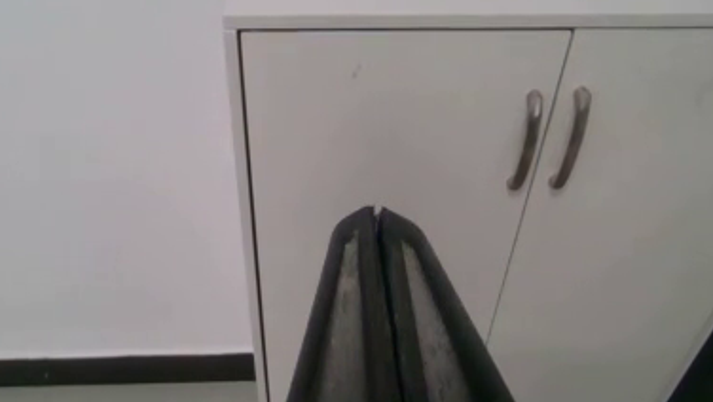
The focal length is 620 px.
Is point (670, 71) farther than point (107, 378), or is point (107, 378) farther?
point (107, 378)

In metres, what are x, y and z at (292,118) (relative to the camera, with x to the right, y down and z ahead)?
(-0.052, -0.066, 0.510)

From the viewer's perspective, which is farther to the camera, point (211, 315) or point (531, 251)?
point (211, 315)

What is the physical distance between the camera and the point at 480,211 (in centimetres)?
59.9

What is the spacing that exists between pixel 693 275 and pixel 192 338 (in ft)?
2.582

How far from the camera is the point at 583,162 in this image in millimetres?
579

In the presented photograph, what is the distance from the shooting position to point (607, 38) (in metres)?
0.507

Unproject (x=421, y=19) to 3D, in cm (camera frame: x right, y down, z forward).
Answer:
(4.8, -13.3, 47.8)

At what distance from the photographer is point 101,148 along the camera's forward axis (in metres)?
0.844

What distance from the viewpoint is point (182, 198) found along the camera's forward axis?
0.903m

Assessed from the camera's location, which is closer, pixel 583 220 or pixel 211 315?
pixel 583 220

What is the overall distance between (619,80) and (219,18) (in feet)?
1.496

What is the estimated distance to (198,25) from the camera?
2.500 feet

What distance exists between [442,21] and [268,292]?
308mm

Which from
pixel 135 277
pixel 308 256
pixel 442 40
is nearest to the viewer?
pixel 442 40

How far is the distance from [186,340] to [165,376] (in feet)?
0.330

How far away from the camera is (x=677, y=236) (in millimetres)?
644

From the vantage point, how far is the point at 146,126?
82.9 centimetres

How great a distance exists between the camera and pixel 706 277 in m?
0.685

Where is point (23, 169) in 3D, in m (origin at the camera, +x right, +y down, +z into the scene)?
(-0.464, -0.043, 0.852)

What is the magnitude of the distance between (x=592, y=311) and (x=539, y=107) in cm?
29.1

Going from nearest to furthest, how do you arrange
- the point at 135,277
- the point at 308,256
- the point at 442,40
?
1. the point at 442,40
2. the point at 308,256
3. the point at 135,277

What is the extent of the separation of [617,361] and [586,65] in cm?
41.3
